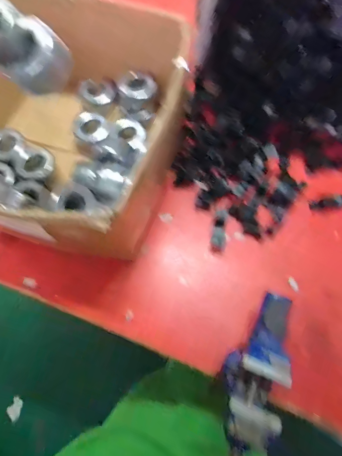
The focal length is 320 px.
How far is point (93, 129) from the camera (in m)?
0.530
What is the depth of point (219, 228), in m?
0.513
